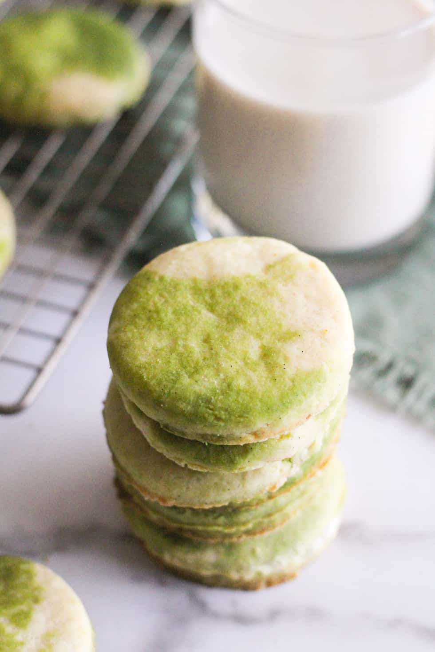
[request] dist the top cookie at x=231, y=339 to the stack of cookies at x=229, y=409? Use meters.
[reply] 0.022 meters
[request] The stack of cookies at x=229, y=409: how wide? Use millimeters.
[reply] 64 millimeters
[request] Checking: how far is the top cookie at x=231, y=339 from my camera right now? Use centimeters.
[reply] 31.2 centimeters
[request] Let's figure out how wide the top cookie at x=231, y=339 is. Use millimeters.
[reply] 64 millimeters
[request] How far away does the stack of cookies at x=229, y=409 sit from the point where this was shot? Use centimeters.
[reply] 29.8 centimeters
